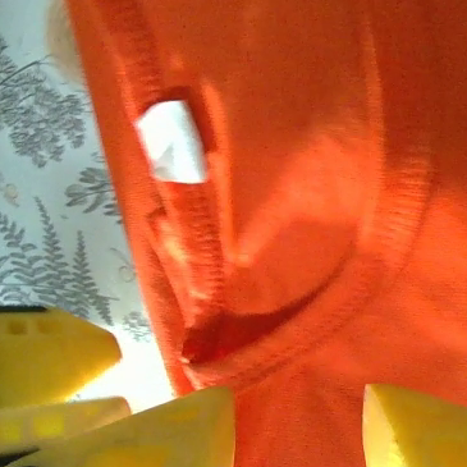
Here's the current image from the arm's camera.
Gripper stays still; the white tag moves. Left or right in the image to align?
Answer: Right
Down or up in the image: which way moves the gripper away from the white tag?
Answer: Down
Can you tell me if the t-shirt located at <321, 86> is right or left of the white tag in this shot?
Answer: Right
In the direction the gripper is pointing, would moving 7 inches leave the fingertips short of the t-shirt located at <321, 86>?
Answer: No
